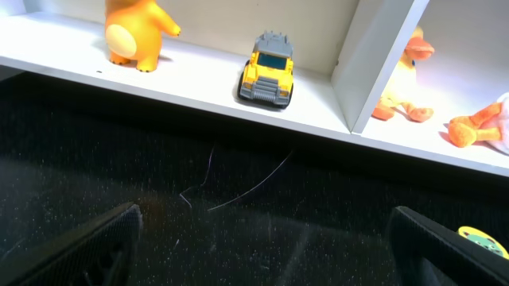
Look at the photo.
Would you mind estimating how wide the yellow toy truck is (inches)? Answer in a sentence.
Edge to edge, the yellow toy truck spans 2.0 in.
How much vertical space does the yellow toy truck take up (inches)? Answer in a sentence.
In this pose, the height of the yellow toy truck is 2.6 in.
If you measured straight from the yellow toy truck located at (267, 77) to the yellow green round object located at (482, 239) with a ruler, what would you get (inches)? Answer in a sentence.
The estimated distance from the yellow green round object located at (482, 239) to the yellow toy truck located at (267, 77) is 12.6 in.
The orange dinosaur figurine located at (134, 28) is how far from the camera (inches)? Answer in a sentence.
From the viewpoint of this photo, the orange dinosaur figurine located at (134, 28) is 11.4 in away.
